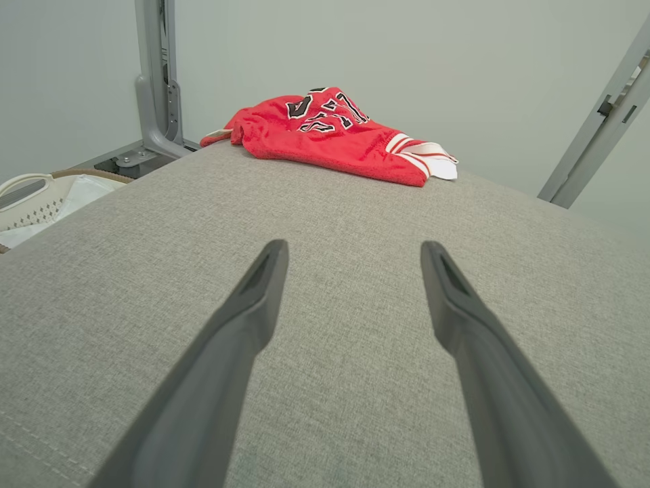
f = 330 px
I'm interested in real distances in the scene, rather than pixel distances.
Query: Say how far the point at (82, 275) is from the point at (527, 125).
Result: approx 77.2cm
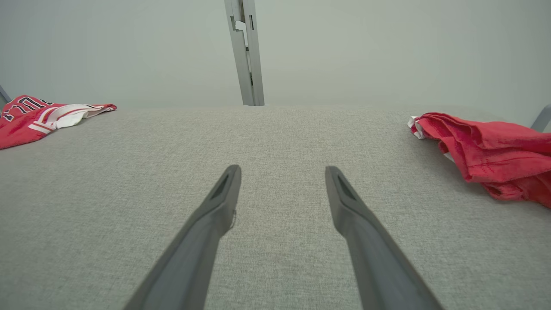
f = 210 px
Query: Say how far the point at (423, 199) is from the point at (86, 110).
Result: approx 60.1cm
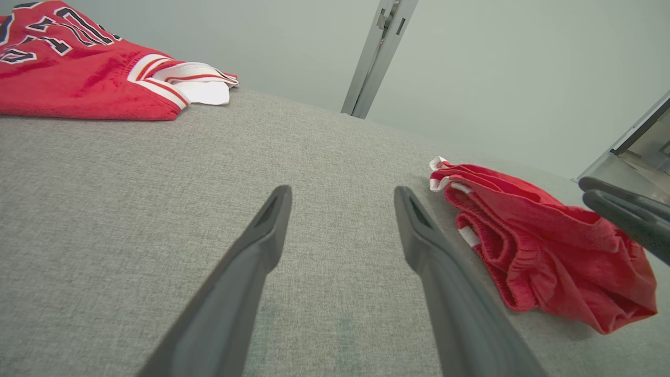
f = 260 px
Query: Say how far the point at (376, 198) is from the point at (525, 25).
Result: approx 67.9cm
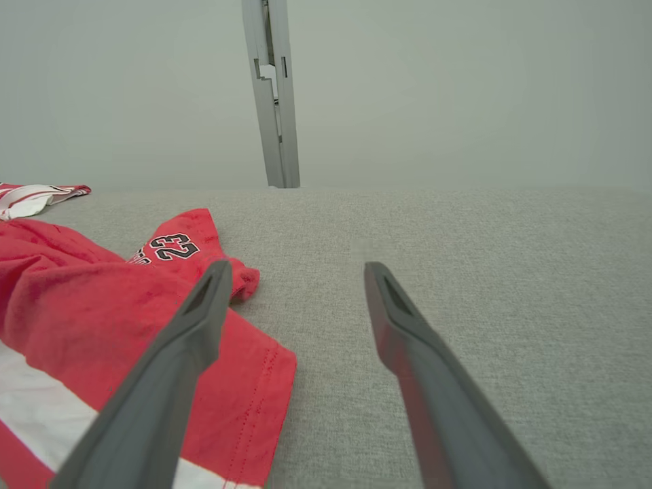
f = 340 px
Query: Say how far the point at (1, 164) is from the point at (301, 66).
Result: approx 81.7cm
